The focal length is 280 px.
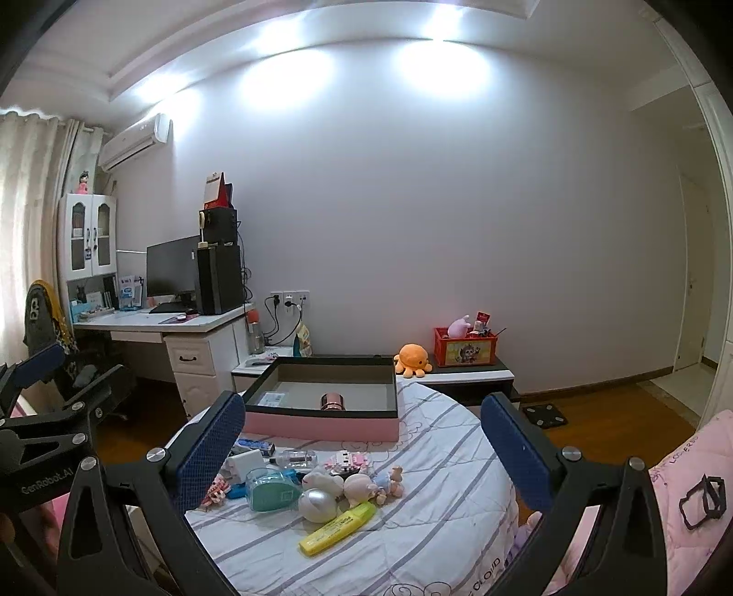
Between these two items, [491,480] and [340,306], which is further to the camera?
[340,306]

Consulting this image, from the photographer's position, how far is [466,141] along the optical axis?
4.459 ft

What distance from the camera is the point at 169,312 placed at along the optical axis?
1.47 metres

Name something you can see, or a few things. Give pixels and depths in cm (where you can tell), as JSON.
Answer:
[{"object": "pink cushion", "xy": [663, 504]}, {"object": "highlighter", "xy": [337, 527], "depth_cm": 24.1}, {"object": "orange plush", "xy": [412, 360], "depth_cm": 133.7}]

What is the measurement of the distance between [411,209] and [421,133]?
0.49 m

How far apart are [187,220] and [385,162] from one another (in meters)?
1.35

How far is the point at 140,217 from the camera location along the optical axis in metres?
1.62

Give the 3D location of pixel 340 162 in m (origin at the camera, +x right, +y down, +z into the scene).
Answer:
(-0.114, -0.865, 1.450)

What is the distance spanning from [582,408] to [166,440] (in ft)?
8.86

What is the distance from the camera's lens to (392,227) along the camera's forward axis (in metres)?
1.50

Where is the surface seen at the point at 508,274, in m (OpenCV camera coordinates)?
(0.873, -0.234, 1.495)

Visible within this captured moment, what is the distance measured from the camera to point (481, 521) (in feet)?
0.77

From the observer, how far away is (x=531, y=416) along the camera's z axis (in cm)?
144.1

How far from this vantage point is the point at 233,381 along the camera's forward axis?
1.36m

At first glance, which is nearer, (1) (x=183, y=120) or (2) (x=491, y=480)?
(2) (x=491, y=480)

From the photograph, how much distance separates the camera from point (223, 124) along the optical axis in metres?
1.44

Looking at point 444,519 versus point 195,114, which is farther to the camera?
point 195,114

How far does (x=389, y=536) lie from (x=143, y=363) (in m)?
2.58
